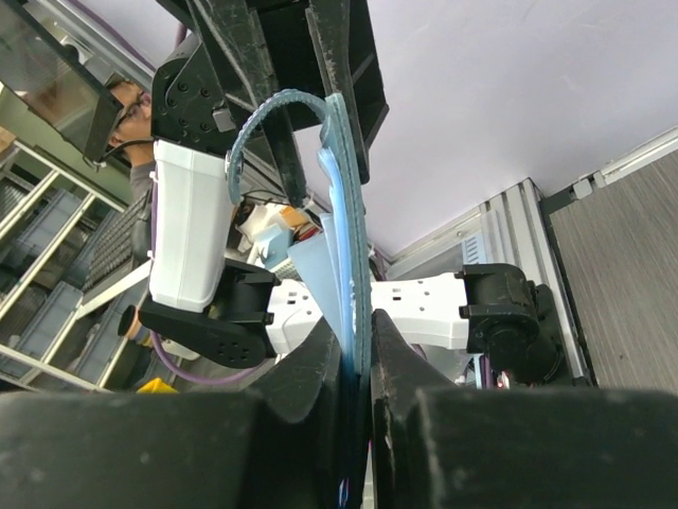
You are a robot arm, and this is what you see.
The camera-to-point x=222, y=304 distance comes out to 447 millimeters.
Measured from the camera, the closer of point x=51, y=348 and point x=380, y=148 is point x=380, y=148.
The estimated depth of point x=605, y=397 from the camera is 33 millimeters.
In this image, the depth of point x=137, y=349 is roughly 3598 millimeters.
